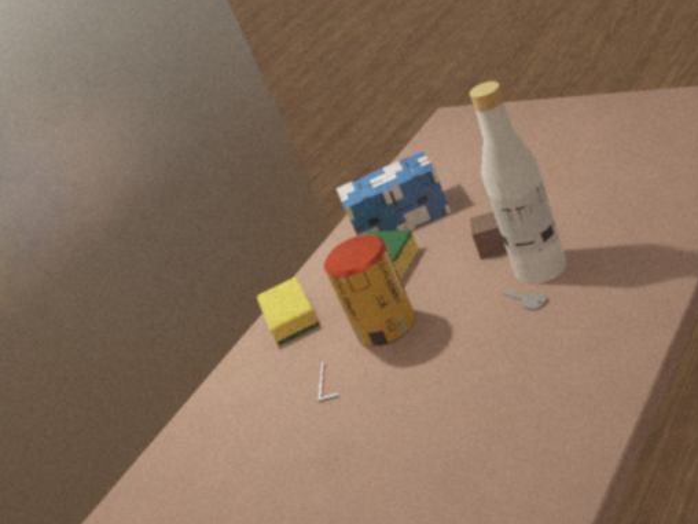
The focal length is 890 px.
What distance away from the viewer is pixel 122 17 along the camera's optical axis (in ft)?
4.668

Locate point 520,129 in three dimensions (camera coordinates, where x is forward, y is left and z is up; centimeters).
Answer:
(132.2, -25.1, 19.3)

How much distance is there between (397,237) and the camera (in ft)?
3.739

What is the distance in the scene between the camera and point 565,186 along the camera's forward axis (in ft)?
3.781

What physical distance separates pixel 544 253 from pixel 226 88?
0.811 m

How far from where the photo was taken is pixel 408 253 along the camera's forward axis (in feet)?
3.722

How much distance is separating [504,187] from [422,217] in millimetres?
263

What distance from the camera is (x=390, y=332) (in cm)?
100.8

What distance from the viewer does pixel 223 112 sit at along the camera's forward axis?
160.0 centimetres

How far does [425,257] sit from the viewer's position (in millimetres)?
1138

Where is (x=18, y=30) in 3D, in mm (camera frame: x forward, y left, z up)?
(1281, 471, 329)

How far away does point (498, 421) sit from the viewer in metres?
0.857

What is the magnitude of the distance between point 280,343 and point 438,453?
308 millimetres

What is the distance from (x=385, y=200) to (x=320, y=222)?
0.656 metres

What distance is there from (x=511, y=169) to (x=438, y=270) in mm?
208

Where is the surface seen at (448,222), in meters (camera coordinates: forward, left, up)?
(1.187, -0.132, 0.053)

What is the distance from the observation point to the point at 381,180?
3.918ft
